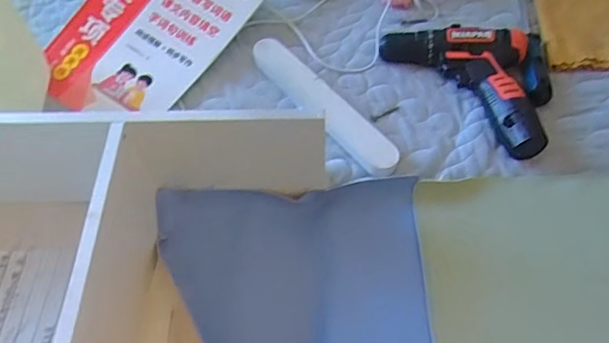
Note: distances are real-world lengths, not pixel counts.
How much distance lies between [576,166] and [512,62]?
151mm

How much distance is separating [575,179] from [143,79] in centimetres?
54.3

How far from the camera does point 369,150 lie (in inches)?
24.27

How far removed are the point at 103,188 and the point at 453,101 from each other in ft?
1.430

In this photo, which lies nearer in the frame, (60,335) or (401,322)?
(60,335)

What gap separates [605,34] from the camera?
2.202 feet

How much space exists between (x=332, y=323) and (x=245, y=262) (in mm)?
112

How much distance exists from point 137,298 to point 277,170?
195 mm

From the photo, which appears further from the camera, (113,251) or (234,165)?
(234,165)

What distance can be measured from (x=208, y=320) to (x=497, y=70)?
0.445 metres

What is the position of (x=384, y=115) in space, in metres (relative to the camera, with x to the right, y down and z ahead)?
(0.101, -0.071, 0.653)

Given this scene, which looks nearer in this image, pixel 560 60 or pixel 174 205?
pixel 174 205

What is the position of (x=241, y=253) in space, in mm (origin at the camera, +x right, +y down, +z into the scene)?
(-67, 88, 554)

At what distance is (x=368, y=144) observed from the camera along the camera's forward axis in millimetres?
619

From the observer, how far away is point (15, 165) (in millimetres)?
592

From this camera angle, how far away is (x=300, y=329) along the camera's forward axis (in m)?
0.514

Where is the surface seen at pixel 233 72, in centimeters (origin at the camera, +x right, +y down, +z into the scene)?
(-9.6, -13.4, 69.9)

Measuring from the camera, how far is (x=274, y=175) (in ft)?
1.877

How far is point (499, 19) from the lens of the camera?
28.09 inches

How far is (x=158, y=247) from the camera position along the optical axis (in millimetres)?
542

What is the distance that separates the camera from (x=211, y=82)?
0.689 meters

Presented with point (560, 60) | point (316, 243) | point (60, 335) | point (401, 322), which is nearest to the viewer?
point (60, 335)

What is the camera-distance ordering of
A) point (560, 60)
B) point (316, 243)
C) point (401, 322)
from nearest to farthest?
point (401, 322)
point (316, 243)
point (560, 60)
